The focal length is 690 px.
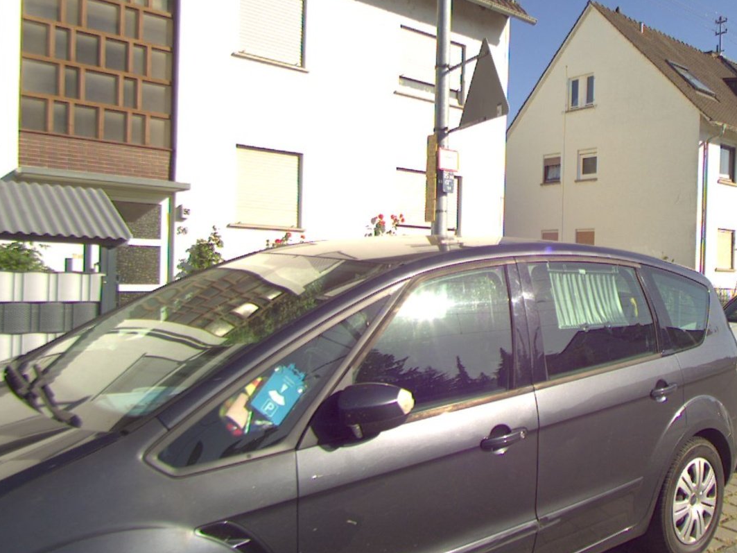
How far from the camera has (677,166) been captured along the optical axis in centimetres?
2050

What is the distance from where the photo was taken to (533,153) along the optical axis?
25.7 metres

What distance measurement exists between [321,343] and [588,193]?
21293 millimetres

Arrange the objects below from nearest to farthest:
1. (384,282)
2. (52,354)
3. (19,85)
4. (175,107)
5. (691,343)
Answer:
(384,282)
(52,354)
(691,343)
(19,85)
(175,107)

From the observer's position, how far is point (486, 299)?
114 inches

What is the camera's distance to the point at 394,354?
434cm

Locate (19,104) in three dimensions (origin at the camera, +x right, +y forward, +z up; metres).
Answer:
(-4.71, 10.32, 2.28)

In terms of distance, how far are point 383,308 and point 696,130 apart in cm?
2066

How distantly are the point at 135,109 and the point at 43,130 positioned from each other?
1299mm

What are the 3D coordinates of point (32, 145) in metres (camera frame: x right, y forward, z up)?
(-4.57, 10.38, 1.75)

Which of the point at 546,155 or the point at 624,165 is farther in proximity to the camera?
the point at 546,155

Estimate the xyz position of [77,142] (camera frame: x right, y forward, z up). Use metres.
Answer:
(-4.11, 10.67, 1.85)

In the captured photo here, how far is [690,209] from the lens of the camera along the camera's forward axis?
20.1m

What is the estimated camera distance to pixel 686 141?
20202mm

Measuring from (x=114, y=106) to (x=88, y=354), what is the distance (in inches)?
357

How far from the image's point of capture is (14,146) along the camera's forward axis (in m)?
10.2

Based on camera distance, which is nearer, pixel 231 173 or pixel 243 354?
pixel 243 354

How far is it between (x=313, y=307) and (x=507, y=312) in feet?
2.78

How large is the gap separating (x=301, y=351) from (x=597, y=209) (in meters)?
21.0

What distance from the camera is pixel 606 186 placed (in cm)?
2280

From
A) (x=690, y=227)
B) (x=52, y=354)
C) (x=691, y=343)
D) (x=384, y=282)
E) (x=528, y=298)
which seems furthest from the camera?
(x=690, y=227)

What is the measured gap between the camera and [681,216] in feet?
66.7

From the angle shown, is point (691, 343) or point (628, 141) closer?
point (691, 343)
